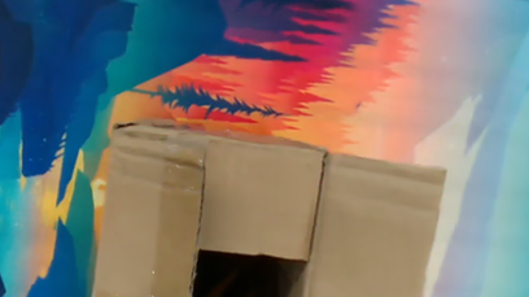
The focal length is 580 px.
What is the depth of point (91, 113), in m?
0.43
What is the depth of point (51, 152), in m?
0.43
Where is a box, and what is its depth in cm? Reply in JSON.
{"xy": [250, 197], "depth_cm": 29.2}
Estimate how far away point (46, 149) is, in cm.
42.8
